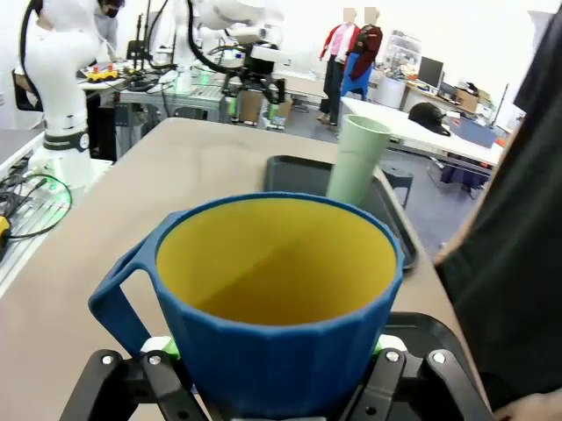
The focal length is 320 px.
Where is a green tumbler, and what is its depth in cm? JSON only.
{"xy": [363, 138], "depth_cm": 49.7}
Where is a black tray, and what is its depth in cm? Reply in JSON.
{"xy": [293, 174], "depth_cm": 65.8}
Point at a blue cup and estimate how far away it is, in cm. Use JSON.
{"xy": [268, 348], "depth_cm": 6.4}
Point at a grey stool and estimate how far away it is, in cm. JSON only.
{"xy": [399, 179], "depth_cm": 206.6}
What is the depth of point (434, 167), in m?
3.604
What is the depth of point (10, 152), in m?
0.681
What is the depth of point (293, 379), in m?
0.071
